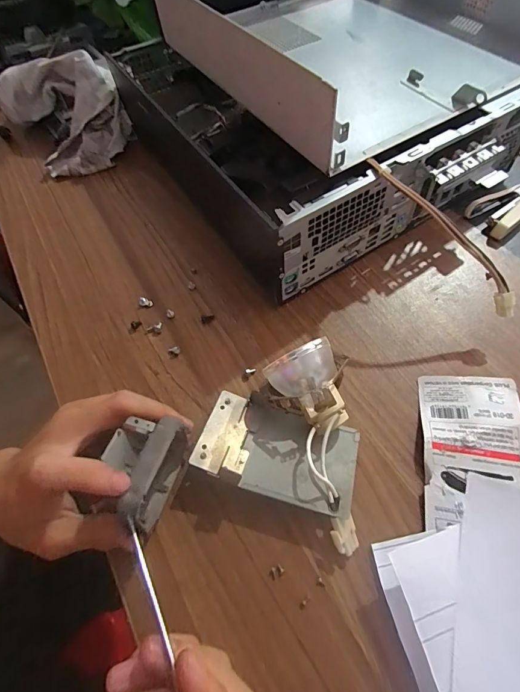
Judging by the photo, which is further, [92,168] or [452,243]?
[92,168]

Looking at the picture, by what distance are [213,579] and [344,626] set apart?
3.26 inches

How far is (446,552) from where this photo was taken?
0.230 metres

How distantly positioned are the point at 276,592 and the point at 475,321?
261 mm

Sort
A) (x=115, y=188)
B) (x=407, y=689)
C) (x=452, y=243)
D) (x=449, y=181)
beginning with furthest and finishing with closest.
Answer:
(x=115, y=188) → (x=452, y=243) → (x=449, y=181) → (x=407, y=689)

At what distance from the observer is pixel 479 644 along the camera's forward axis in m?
0.214

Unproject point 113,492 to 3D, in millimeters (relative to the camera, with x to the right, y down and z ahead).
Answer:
(-77, 75, 217)

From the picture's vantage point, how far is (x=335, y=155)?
0.878 ft

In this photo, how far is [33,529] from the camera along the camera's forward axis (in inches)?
10.26

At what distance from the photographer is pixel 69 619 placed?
1.590ft

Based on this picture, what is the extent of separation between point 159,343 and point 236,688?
0.757 feet

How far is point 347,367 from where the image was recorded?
0.313 metres

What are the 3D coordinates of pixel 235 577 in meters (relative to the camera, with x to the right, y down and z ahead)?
(-0.013, 0.141, 0.258)

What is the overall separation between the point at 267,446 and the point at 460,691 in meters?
0.155

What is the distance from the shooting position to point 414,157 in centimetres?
28.7

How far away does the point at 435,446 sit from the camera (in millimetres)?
270

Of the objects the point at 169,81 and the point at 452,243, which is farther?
the point at 169,81

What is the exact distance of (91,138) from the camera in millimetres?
461

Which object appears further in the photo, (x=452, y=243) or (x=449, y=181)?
(x=452, y=243)

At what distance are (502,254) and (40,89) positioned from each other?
605mm

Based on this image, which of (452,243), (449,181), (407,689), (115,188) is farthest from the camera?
(115,188)

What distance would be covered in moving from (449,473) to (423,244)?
221 millimetres

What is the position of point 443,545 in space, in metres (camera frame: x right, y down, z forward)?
(0.109, 0.113, 0.232)
